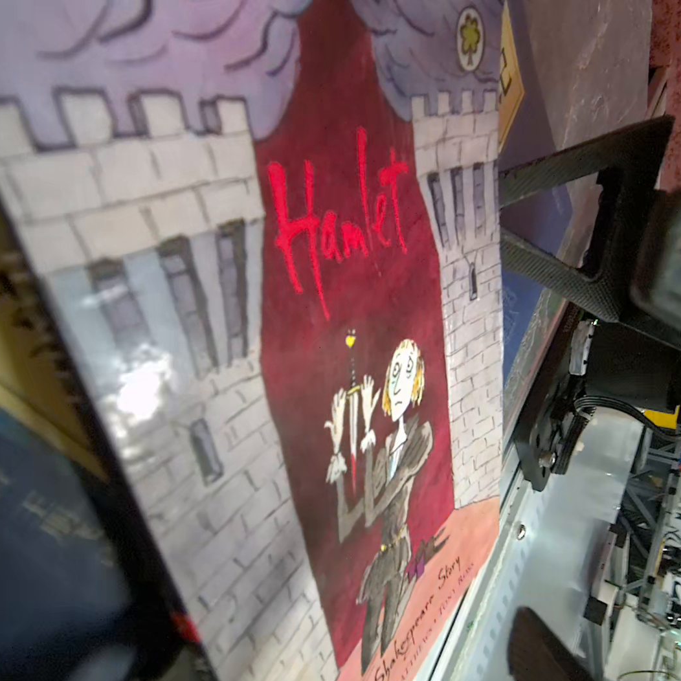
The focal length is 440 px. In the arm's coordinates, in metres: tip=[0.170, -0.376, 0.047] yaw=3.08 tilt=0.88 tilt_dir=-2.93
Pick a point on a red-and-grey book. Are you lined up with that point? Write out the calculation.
Red-and-grey book: pixel (350, 351)
Going straight down, the gripper lands at: (301, 601)
Gap right in the image ≈ 0.016 m
Gap up in the image ≈ 0.055 m
Image right, in the arm's axes = (cos(yaw), sin(yaw)) = (cos(3.08), sin(3.08)) = (-0.998, 0.062)
Image up, in the arm's axes = (-sin(yaw), cos(yaw)) = (-0.062, -0.998)
Move = gap right · image right + gap up · image up = 0.016 · (-0.998, 0.062) + 0.055 · (-0.062, -0.998) = (-0.019, -0.054) m
Target = tip + move = (0.170, -0.376) + (-0.019, -0.054) = (0.151, -0.430) m
Length of the move = √((-0.019)² + (-0.054)²) = 0.057 m
Lined up (within 0.02 m)? 0.057 ≥ 0.02, so no
